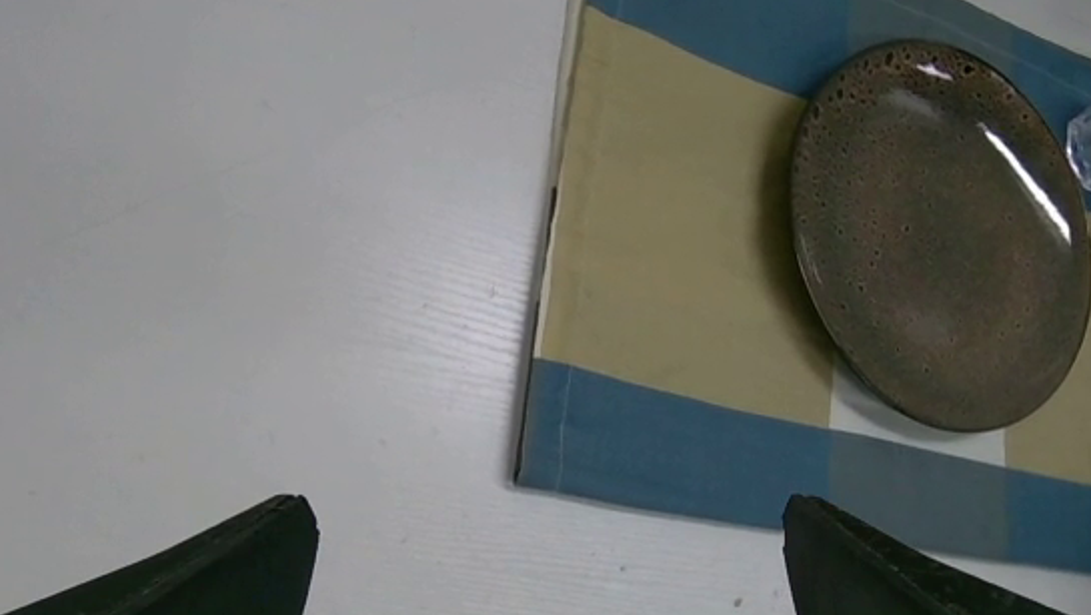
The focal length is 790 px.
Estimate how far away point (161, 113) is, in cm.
33.7
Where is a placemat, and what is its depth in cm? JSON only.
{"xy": [689, 389], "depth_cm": 41.2}
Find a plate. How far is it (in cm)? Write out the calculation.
Position in the image: (943, 249)
Edges: (866, 53), (1017, 420)
Size in pixels = sqrt((1017 - 866)^2 + (420 - 53)^2) = 397 px
Actual size ≈ 23.9 cm
Depth = focal length * actual size / size in pixels = 790 * 23.9 / 397 = 47.6 cm
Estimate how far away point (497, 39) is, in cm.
39.6
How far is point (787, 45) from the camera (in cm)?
46.2
